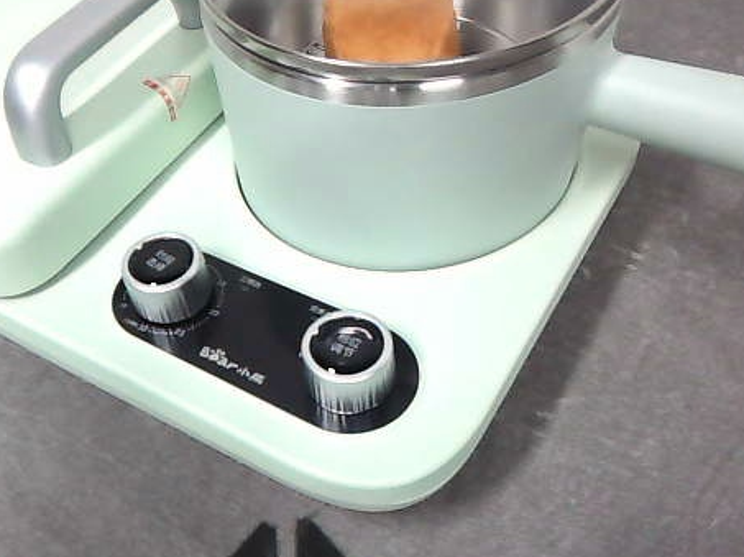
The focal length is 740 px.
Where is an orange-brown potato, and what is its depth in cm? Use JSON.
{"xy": [380, 18], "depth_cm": 26.9}
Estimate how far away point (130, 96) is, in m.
0.33
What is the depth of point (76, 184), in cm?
31.1
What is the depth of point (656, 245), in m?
0.37
